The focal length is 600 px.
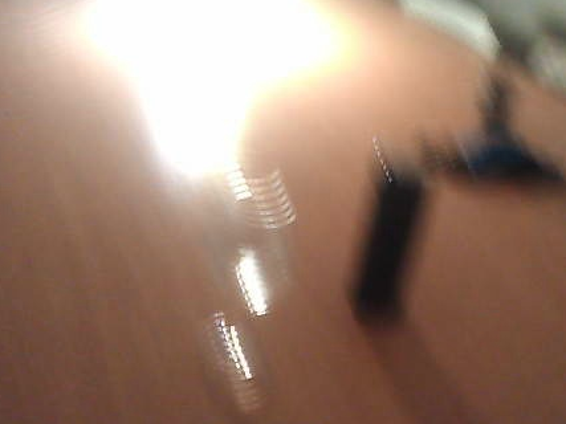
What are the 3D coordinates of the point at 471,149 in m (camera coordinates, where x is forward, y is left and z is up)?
(1.078, -0.344, 0.116)

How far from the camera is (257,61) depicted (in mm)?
1300

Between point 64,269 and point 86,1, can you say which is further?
point 86,1

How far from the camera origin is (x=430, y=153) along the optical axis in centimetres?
105.6

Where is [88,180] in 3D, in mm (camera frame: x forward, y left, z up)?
(862, 266, 42)

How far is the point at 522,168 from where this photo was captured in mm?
1042

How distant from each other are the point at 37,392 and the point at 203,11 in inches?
45.07

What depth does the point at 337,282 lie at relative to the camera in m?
0.739

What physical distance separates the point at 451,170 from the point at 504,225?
0.534ft

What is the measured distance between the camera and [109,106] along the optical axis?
1049 mm

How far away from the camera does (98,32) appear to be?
51.70 inches

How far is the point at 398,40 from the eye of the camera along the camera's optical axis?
1.550 m

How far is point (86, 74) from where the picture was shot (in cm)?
113.6

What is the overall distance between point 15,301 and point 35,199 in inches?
7.49

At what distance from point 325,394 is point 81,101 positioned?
27.34 inches

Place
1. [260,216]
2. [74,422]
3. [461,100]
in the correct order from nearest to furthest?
[74,422] → [260,216] → [461,100]

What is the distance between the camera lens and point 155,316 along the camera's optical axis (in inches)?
26.14

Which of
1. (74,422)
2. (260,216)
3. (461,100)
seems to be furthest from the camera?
(461,100)

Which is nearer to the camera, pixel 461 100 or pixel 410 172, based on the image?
pixel 410 172

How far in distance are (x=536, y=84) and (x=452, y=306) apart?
0.907 metres

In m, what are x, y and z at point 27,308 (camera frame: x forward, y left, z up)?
(0.655, 0.264, -0.100)

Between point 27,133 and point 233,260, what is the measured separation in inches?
16.22
